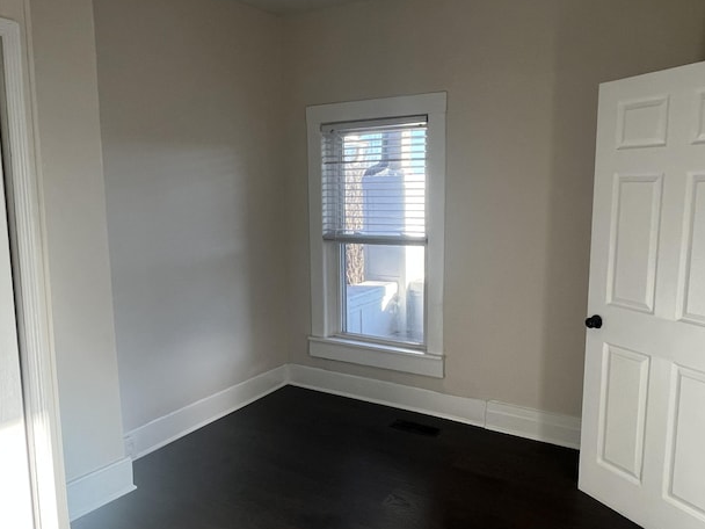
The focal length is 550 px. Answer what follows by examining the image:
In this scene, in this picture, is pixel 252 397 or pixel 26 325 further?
pixel 252 397

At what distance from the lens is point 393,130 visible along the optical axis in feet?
11.8

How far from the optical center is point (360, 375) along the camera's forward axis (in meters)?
3.94

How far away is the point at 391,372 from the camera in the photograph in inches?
150

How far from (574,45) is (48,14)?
2.53 meters

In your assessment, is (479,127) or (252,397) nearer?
(479,127)

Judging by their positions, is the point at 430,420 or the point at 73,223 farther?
the point at 430,420

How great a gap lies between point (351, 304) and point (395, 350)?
0.53m

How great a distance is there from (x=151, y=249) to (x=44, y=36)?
3.91 ft

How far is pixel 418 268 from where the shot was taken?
3688 mm

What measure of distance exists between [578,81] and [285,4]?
1916mm

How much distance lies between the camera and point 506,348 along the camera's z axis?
3364 mm

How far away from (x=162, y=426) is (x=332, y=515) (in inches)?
49.2

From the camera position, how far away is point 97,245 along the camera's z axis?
2584 millimetres

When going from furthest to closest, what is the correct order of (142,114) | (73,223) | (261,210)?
1. (261,210)
2. (142,114)
3. (73,223)

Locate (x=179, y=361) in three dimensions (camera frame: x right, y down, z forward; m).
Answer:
(-1.04, 0.58, 3.35)

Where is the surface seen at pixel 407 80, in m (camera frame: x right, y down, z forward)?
(0.35, -1.15, 3.48)

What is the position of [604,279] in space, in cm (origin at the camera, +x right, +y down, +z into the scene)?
(117, 7, 255)

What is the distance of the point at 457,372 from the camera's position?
3550 mm

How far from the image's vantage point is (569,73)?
2.99 m

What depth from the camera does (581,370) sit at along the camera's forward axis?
10.3ft

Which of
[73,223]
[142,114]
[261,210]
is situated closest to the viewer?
[73,223]

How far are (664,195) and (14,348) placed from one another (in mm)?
2558
